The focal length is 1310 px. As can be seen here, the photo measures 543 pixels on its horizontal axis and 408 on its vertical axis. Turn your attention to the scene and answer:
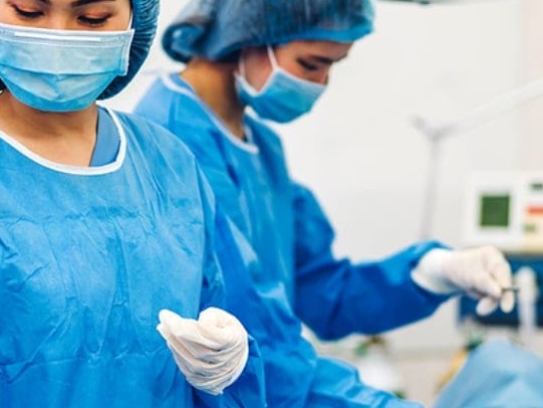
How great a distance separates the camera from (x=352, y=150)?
3.97 metres

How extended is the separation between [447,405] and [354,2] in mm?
840

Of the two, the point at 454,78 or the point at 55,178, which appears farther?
the point at 454,78

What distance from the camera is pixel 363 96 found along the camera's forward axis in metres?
3.98

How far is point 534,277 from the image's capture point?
3.37m

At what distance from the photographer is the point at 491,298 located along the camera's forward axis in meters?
2.15

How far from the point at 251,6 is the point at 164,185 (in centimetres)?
57

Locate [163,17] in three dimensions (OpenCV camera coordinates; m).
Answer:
(-0.25, -0.42, 2.97)

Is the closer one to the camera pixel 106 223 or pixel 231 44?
pixel 106 223

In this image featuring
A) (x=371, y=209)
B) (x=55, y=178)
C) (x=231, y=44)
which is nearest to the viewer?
(x=55, y=178)

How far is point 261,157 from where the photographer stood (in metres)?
2.27

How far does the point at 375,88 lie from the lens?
3996 millimetres

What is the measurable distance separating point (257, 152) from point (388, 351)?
1.90m

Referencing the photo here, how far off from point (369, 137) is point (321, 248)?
1.64 metres

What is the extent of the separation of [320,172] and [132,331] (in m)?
2.47

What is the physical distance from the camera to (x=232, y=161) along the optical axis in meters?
2.07

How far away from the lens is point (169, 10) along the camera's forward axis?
2.91m

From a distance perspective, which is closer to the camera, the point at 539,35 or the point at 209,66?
the point at 209,66

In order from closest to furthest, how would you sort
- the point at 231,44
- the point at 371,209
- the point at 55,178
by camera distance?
the point at 55,178, the point at 231,44, the point at 371,209

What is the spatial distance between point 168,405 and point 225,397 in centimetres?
10

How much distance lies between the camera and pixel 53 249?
141 cm

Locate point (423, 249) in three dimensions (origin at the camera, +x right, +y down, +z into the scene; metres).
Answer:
(0.26, 0.08, 2.28)

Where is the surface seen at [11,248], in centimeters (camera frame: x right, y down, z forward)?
(-27, 5, 137)
